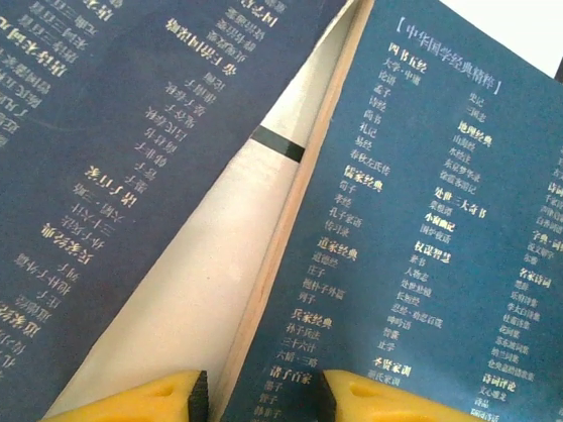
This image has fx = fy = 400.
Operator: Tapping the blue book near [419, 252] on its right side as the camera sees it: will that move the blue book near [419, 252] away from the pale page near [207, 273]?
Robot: no
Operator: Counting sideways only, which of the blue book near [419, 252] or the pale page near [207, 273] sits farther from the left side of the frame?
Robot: the blue book
